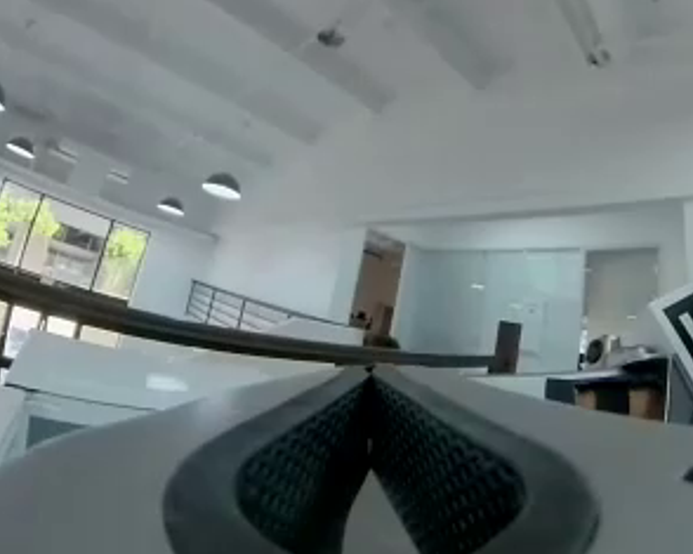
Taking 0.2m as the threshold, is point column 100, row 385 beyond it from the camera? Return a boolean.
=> True
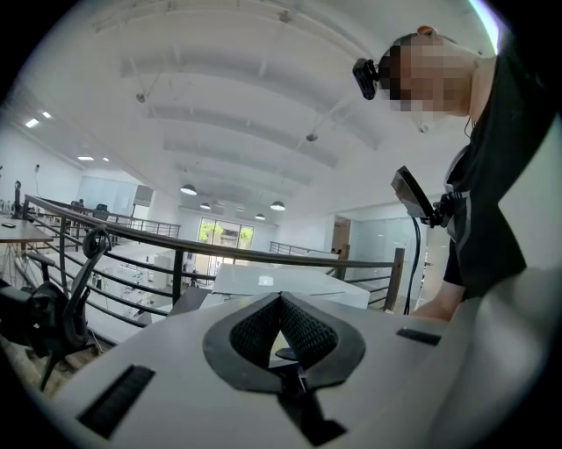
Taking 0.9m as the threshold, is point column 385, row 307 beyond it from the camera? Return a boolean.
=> True
